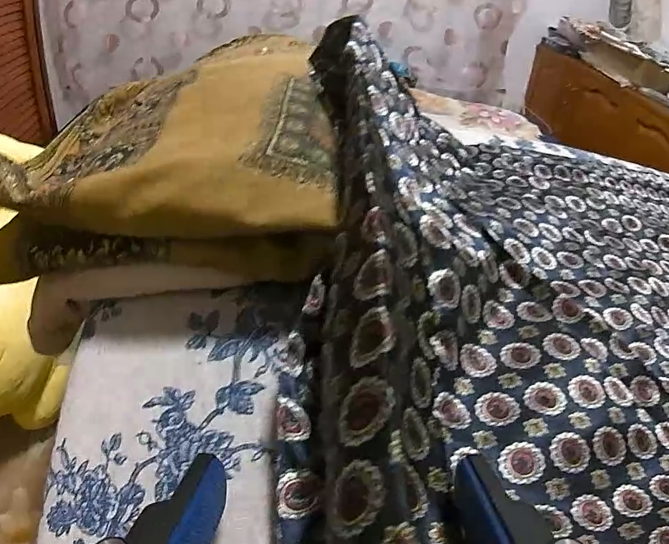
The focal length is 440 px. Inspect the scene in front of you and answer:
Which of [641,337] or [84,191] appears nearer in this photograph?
[84,191]

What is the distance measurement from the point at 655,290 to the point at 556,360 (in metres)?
0.121

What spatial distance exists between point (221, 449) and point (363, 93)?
0.156m

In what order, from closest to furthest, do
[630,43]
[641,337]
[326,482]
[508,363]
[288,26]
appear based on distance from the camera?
1. [326,482]
2. [508,363]
3. [641,337]
4. [630,43]
5. [288,26]

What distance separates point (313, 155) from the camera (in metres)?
0.174

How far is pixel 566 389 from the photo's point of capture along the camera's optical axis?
0.156m

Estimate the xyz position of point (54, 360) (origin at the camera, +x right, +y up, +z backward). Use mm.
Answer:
(-269, -72, -360)

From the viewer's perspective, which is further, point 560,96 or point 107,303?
point 560,96

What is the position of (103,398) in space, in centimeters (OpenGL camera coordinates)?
(-8.6, -4.3, -14.5)

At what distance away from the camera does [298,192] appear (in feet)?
0.526

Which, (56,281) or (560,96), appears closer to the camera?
(56,281)

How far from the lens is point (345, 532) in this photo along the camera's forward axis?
0.293 feet

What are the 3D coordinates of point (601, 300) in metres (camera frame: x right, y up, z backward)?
(0.139, -0.009, -0.203)

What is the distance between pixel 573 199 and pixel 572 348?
170 mm

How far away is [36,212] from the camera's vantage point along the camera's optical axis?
148mm

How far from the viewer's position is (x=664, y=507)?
11.4cm

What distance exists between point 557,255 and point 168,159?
0.203m

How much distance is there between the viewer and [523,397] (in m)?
0.151

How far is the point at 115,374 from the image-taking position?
15.3 centimetres

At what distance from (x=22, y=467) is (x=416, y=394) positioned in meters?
0.419

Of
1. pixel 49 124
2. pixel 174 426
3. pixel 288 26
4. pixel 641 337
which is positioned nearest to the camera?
pixel 174 426

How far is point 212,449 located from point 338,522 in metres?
0.059

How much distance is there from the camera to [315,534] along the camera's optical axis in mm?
101
